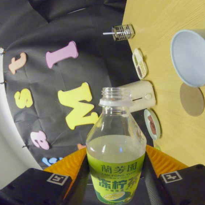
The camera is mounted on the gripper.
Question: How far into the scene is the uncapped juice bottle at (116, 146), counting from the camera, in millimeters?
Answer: 100 millimeters or so.

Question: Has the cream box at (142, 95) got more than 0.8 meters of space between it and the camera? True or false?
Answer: False.

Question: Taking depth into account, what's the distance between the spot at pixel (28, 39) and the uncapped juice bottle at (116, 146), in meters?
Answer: Approximately 1.225 meters.

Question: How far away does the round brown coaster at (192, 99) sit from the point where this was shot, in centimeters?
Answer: I'd say 25.6 centimeters.

